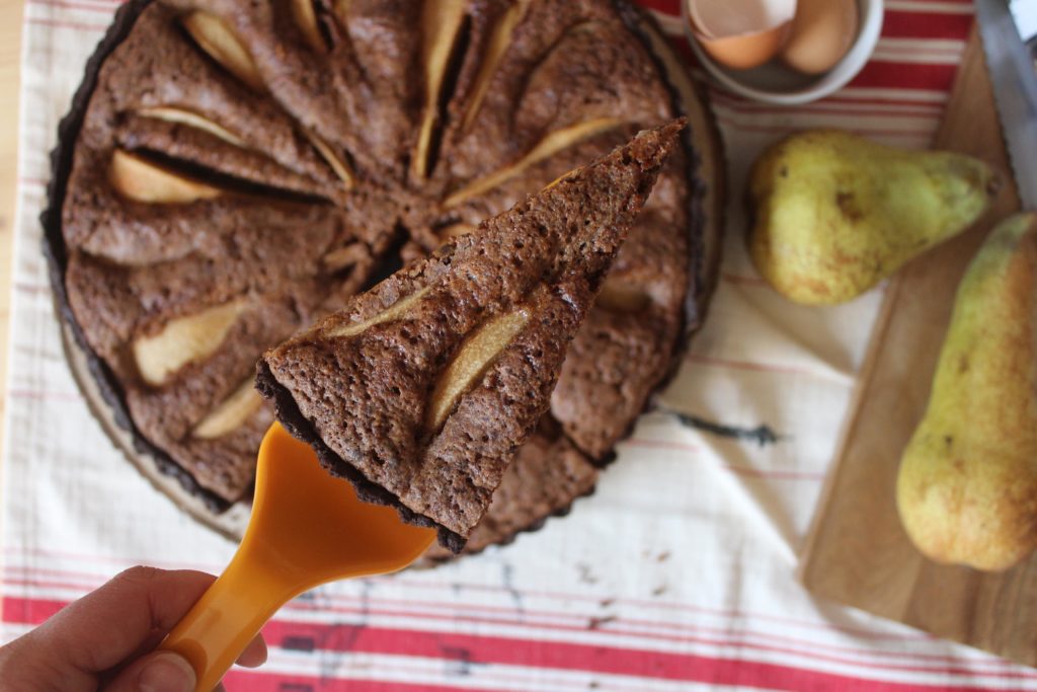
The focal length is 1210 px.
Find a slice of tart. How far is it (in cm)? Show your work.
Pixel: (460, 346)
Endpoints: (335, 473), (681, 122)
Apparent size = √((681 − 335)² + (473 − 122)²) = 493 px
True size ≈ 14.0 cm
Distance = focal length × true size / apparent size = 1210 × 14.0 / 493 = 34.4 cm
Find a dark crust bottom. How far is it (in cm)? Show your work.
Pixel: (337, 462)
Endpoints: (256, 383), (458, 553)
Apparent size = √((458 − 256)² + (553 − 383)²) = 264 px
True size ≈ 7.5 cm
Distance = focal length × true size / apparent size = 1210 × 7.5 / 264 = 34.4 cm
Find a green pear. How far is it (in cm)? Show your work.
Pixel: (855, 211)
Endpoints: (748, 233), (995, 179)
Apparent size = √((995 − 748)² + (233 − 179)²) = 253 px
True size ≈ 9.1 cm
Distance = focal length × true size / apparent size = 1210 × 9.1 / 253 = 43.5 cm
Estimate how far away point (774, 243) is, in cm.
44.0
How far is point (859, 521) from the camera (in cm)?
47.2
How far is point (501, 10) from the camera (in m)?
0.425
